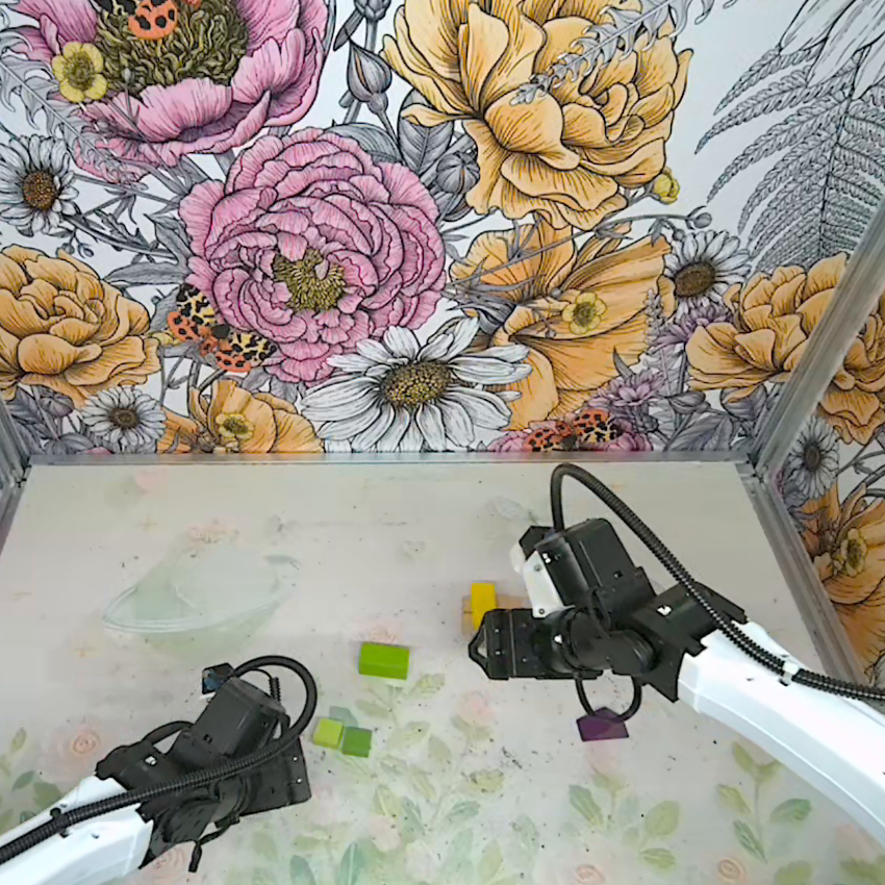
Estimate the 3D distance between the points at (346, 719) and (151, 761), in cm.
37.1
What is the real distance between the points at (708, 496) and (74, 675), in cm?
95.2
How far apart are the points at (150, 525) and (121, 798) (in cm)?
63.6
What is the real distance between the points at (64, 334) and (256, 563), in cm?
41.8
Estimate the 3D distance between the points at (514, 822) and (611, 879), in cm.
11.3
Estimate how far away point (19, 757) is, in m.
0.927
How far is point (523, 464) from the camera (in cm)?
126.9
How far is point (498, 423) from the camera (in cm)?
123.6
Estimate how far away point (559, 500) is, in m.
0.726
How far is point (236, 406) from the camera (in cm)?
120.0
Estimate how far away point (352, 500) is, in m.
1.179
